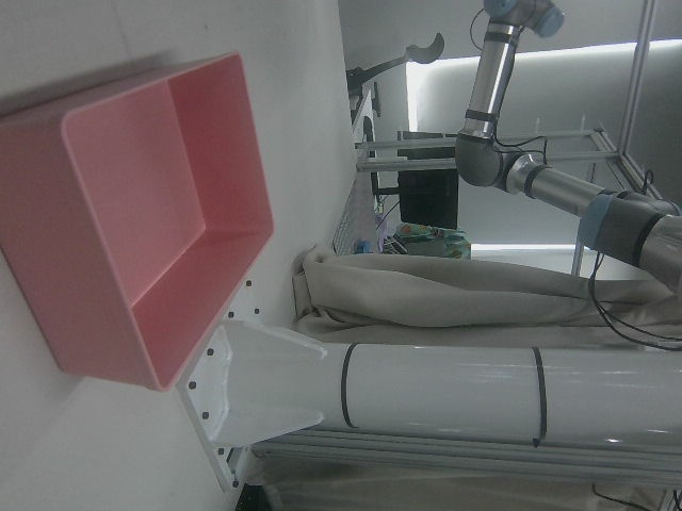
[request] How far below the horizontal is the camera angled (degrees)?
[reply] 12°
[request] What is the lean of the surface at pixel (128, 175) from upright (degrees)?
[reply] 89°
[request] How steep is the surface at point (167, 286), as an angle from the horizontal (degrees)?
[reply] 88°
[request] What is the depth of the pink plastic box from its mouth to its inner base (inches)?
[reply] 3.9 inches
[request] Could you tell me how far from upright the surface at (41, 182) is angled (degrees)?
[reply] 5°
